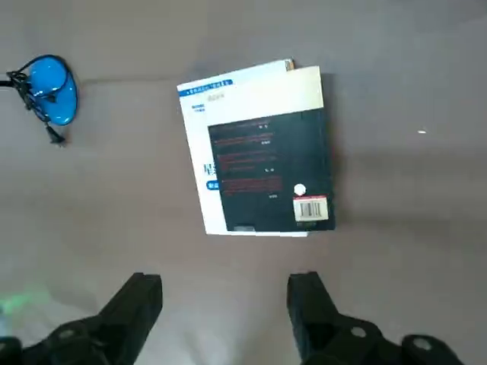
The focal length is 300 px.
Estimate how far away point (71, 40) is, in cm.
56.9
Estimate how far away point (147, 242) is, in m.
0.618
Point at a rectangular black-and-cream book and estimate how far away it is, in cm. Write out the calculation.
Position in the image: (268, 123)
Edge pixels: (261, 78), (281, 231)
Apparent size = sqrt((281 - 261)^2 + (231 - 78)^2) = 154 px
Actual size ≈ 20.7 cm
Depth = focal length * actual size / apparent size = 300 * 20.7 / 154 = 40.3 cm
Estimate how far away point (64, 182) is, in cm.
68.7
